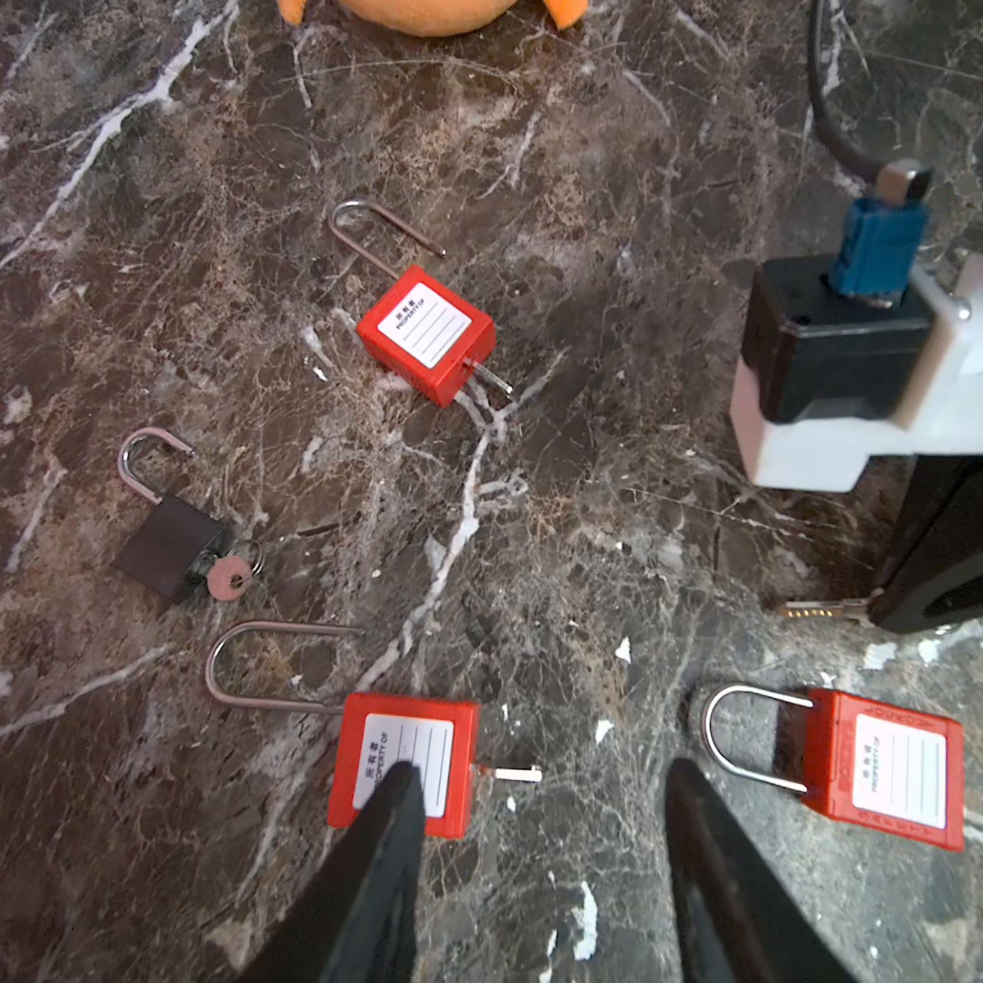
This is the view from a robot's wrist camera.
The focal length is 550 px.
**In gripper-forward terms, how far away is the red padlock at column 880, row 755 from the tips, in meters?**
It's 0.065m.

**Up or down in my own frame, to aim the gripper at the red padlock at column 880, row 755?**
In gripper coordinates, the vertical direction toward the red padlock at column 880, row 755 is down.

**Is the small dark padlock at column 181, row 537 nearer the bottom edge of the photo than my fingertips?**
No.

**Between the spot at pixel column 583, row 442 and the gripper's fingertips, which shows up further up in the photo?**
In the photo, the spot at pixel column 583, row 442 appears further up.

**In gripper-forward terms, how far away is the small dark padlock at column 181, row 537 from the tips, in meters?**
It's 0.122m.

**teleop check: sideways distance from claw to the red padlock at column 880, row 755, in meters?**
Looks like 0.118m to the right.

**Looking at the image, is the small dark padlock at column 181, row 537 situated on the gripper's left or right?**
Left for the small dark padlock at column 181, row 537.

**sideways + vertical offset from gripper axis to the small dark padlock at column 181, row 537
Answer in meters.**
It's 0.137m to the left and 0.030m down in the gripper's frame.

